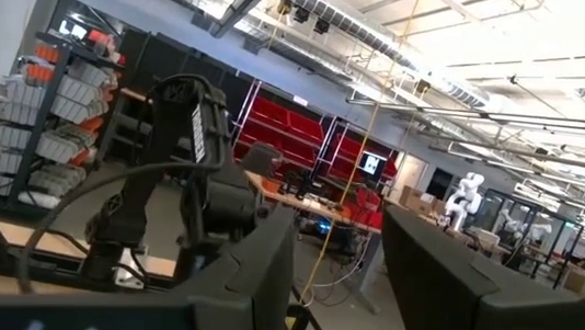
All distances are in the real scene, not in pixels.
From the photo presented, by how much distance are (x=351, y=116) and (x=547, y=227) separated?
2973 millimetres

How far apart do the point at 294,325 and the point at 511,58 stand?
4.335m

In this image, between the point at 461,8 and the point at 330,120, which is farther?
the point at 330,120

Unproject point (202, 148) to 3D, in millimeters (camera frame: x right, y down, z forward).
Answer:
(-106, -20, 421)

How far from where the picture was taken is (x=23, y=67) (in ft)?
7.770

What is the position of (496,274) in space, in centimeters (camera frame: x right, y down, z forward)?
(3.7, 2.0, 6.2)

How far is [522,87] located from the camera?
422.1 cm

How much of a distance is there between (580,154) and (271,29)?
14.895 ft

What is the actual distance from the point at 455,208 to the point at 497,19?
193.9 cm

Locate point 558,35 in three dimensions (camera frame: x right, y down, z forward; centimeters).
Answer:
(254.1, -123.7, 325.6)

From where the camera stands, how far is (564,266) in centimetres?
415.2

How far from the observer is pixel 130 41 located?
4513 millimetres

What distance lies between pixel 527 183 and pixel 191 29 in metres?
5.284

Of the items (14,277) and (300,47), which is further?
(300,47)

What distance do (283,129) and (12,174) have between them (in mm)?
3071

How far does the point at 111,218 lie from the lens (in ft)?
2.018

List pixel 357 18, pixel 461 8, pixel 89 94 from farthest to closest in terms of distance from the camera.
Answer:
pixel 357 18 > pixel 461 8 > pixel 89 94

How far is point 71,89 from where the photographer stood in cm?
248.0

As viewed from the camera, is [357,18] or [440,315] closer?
[440,315]

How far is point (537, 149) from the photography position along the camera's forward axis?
4.918 meters

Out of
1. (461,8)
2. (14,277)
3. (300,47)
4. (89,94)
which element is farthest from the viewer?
(300,47)

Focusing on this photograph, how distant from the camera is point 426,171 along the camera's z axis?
5216 mm

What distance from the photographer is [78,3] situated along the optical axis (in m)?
4.600
